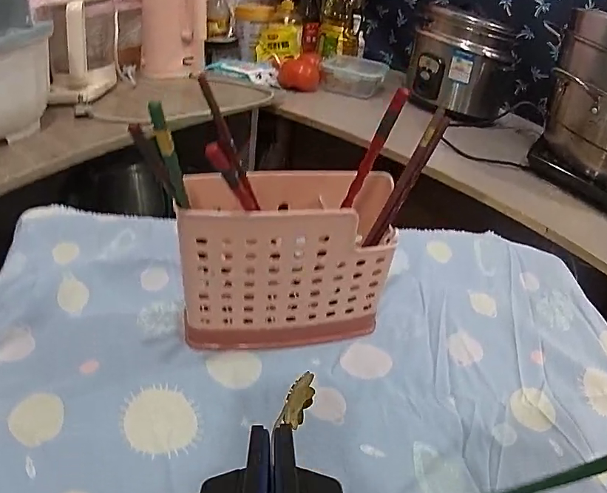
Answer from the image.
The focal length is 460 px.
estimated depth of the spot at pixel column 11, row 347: 36.2 cm
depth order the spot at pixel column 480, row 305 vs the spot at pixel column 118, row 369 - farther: The spot at pixel column 480, row 305
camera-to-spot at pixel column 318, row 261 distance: 36.8 cm
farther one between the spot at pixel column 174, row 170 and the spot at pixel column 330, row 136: The spot at pixel column 330, row 136
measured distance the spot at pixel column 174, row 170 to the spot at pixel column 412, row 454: 28.0 cm
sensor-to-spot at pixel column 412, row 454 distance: 33.1 cm
